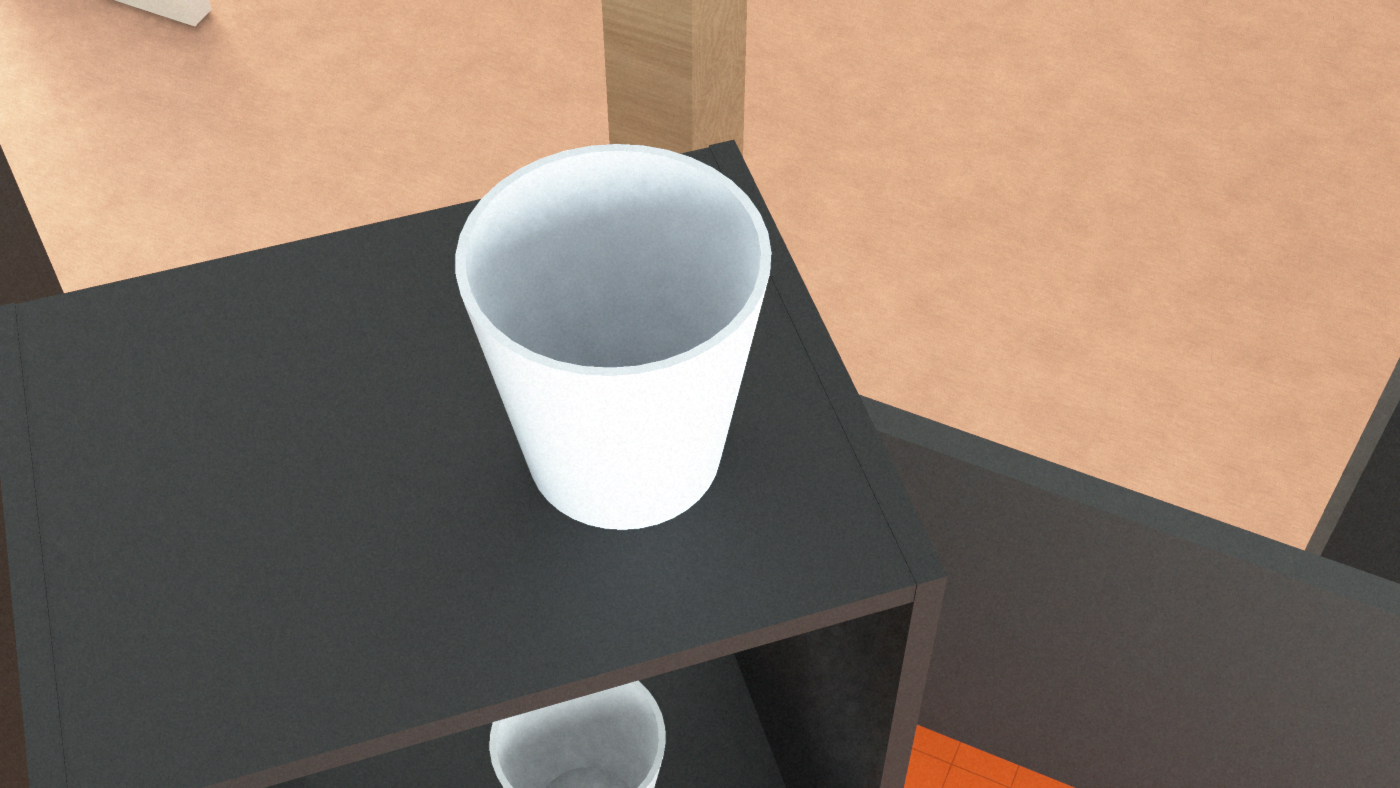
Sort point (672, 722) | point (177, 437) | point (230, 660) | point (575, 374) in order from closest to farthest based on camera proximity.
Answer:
1. point (575, 374)
2. point (230, 660)
3. point (177, 437)
4. point (672, 722)

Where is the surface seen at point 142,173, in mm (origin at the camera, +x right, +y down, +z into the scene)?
(-828, -327, 2588)

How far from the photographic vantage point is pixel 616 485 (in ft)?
1.739

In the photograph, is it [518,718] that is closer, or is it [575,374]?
[575,374]

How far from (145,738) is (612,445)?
16.2 centimetres

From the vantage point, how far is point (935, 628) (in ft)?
1.868

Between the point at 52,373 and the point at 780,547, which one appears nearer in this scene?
the point at 780,547

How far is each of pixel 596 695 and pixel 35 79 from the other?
7.374 feet

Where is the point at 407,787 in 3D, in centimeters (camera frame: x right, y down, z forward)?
(-14.0, 18.9, 83.6)

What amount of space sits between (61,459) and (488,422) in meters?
0.140

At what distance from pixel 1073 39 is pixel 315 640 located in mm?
2442

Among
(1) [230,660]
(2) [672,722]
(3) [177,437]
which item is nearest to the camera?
(1) [230,660]

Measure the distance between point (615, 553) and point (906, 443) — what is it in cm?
45.6

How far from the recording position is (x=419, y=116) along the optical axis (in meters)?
2.665

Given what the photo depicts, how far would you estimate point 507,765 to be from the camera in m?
0.778

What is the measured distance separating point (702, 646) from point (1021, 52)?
7.763 ft

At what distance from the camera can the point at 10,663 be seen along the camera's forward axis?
142.8 centimetres

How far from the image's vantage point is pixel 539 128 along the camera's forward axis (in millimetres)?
2648

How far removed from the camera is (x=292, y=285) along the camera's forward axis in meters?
0.621

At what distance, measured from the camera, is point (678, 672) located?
34.45 inches

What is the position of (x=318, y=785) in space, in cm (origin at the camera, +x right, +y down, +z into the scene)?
(-18.3, 18.8, 83.7)

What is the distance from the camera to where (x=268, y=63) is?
274.1 centimetres
